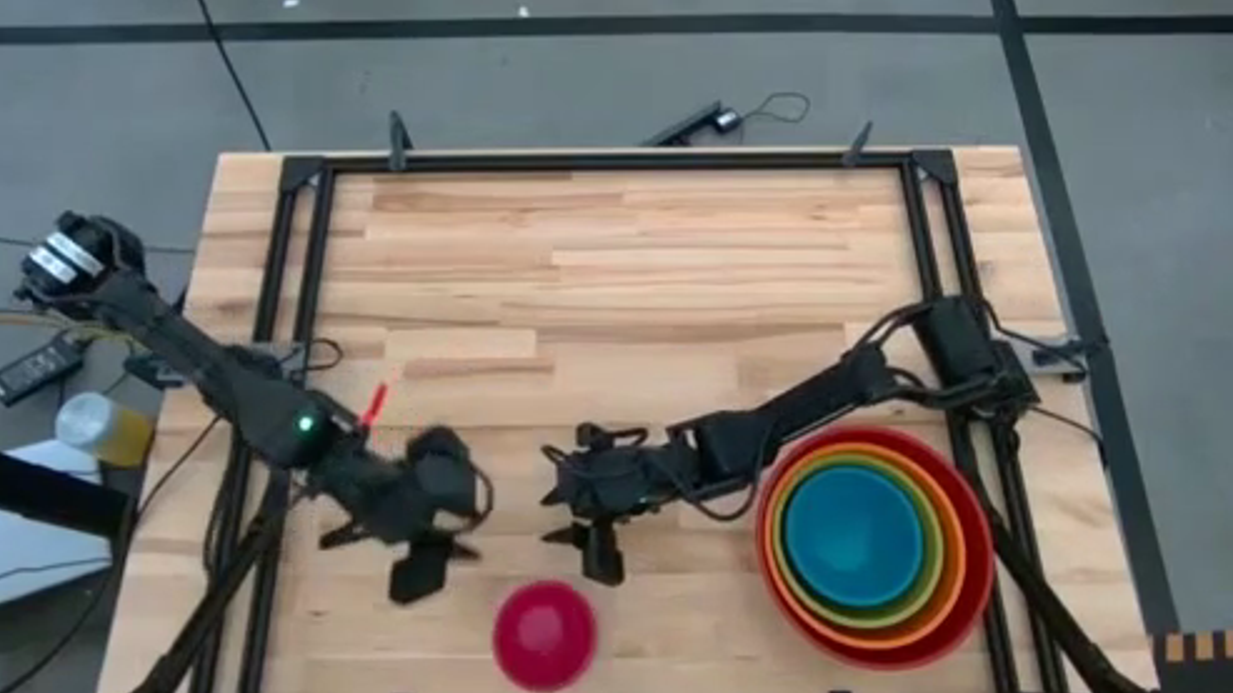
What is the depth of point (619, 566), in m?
0.85
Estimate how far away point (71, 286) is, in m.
0.70
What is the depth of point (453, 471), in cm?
77.8
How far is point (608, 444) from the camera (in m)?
0.94
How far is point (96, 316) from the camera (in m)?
0.66
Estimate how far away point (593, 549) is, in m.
0.84
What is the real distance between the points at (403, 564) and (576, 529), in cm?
19.3
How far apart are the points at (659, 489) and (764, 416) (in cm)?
12.6
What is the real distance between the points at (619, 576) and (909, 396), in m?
0.36
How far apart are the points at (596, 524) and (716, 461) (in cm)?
16.4
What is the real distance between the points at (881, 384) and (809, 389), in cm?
7.2
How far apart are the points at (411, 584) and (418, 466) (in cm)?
11.0
